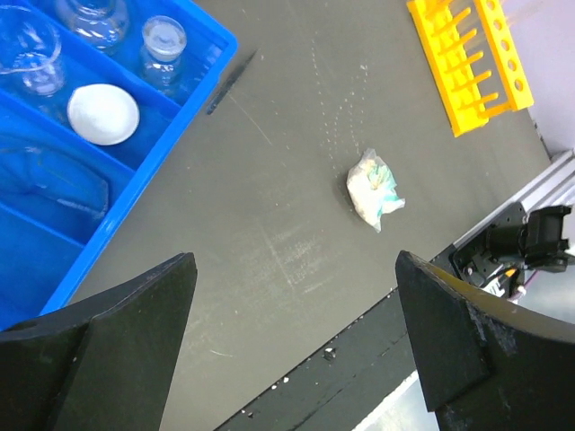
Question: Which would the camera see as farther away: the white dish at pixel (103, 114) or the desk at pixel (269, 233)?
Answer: desk

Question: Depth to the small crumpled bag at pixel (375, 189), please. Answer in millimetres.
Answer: 473

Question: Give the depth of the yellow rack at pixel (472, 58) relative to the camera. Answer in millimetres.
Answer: 539

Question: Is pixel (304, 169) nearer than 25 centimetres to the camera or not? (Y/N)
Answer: N

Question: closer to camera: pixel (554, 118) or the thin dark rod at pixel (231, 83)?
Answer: thin dark rod at pixel (231, 83)

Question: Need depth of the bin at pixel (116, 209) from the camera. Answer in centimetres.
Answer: 30.3

